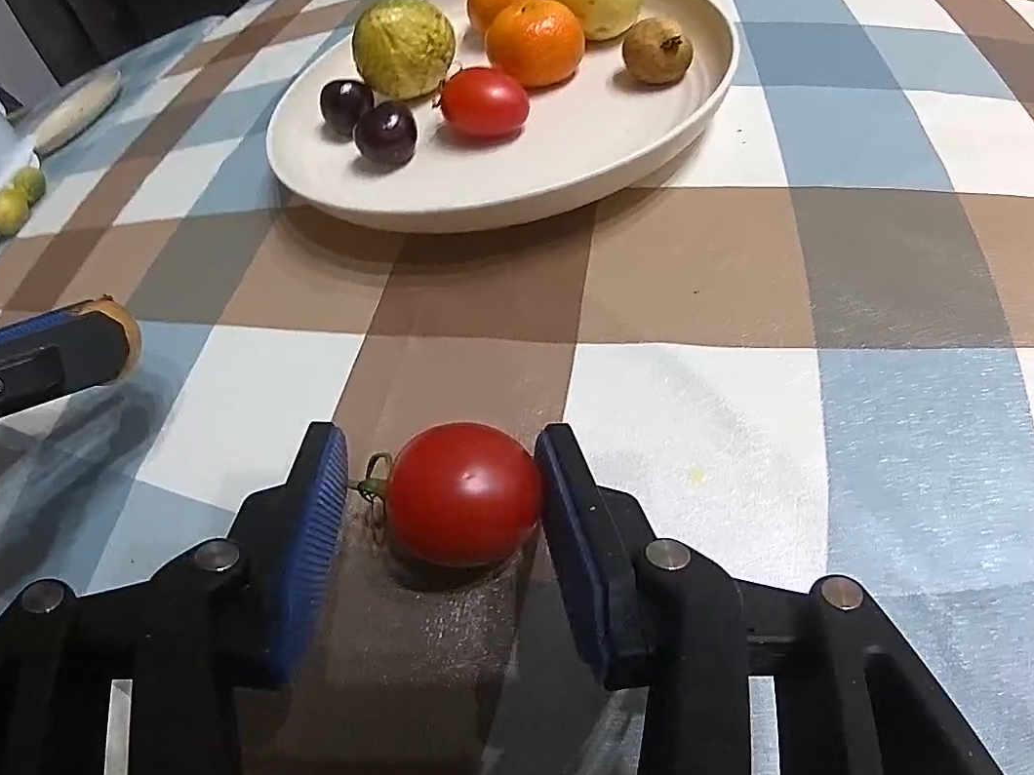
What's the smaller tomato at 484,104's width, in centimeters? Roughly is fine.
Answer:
3 cm
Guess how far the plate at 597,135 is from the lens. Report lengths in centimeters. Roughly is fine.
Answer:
21 cm
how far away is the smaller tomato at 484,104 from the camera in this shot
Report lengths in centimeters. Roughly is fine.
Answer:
21 cm
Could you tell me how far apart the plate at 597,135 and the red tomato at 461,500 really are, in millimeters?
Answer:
153 mm
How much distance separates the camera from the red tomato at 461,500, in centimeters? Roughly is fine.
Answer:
10 cm
